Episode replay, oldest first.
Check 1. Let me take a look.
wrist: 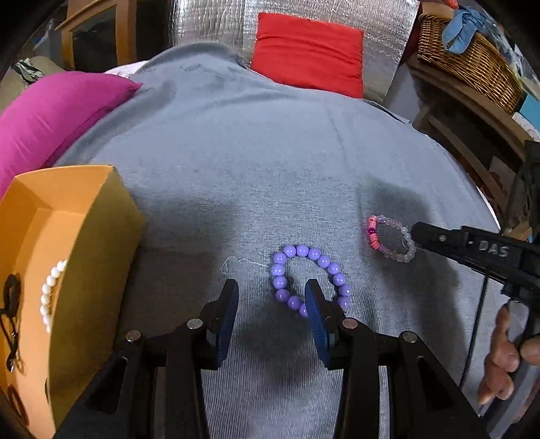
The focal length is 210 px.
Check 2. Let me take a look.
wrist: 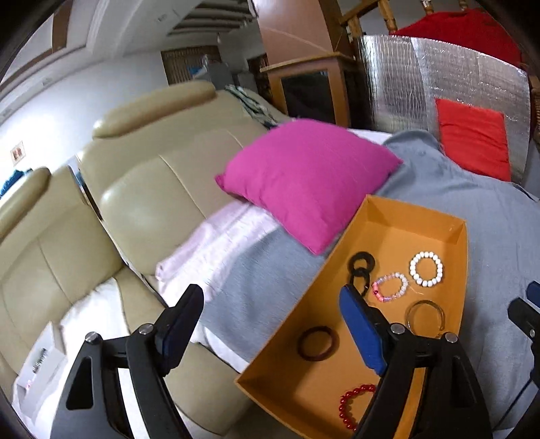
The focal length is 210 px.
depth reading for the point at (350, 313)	99 mm
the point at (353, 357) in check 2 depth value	210 mm
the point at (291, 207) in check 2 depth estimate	375 mm
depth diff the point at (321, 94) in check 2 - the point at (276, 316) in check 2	534 mm
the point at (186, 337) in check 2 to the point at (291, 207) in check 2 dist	315 mm
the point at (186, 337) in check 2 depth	86 mm
